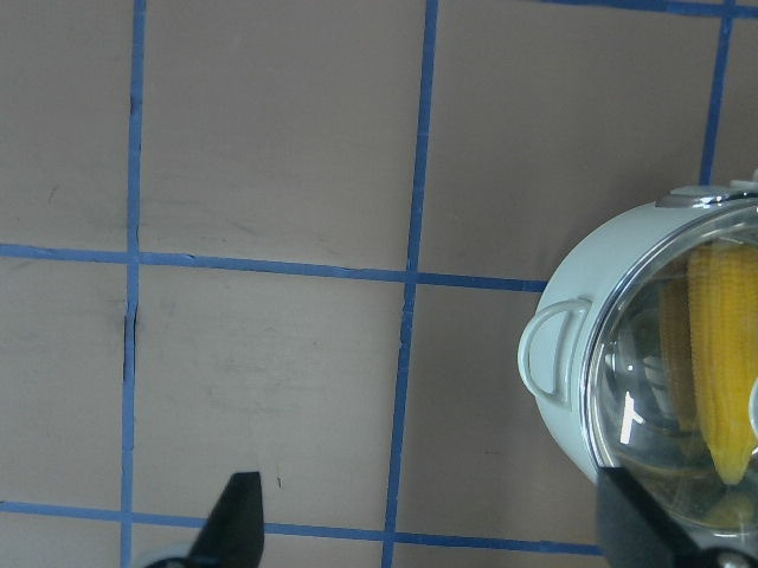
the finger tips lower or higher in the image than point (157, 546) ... higher
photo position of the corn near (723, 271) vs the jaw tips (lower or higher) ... higher
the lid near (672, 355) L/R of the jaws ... right
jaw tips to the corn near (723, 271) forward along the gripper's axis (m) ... 0.22
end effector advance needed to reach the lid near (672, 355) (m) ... 0.28
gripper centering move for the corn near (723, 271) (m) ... 0.22 right / 0.04 up
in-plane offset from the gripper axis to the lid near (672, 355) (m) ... 0.22 right / 0.03 down
